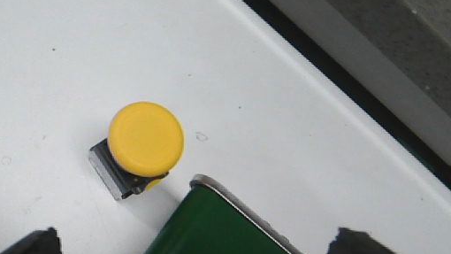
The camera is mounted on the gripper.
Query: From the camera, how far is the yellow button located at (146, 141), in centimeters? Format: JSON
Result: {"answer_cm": 21.1}
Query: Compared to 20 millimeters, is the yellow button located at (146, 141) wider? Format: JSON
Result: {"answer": true}
